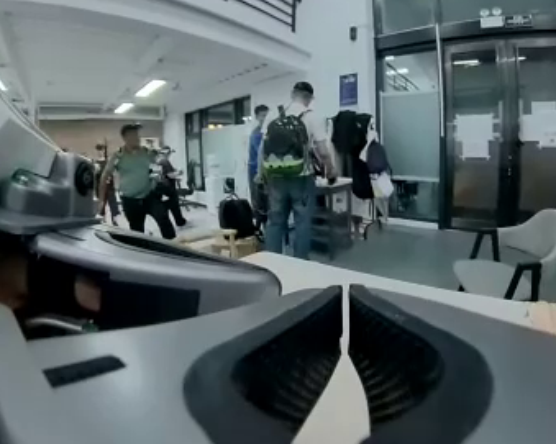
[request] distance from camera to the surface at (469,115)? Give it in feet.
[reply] I'd say 6.9 feet.
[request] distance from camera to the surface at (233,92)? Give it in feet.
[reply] I'd say 13.8 feet.
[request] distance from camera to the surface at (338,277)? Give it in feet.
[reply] I'd say 2.4 feet.
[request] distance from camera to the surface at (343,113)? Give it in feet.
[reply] I'd say 8.9 feet.
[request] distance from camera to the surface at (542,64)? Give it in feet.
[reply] I'd say 4.2 feet.
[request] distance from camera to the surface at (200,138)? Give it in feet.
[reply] I'd say 17.0 feet.
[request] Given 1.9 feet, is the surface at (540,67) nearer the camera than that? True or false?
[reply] false
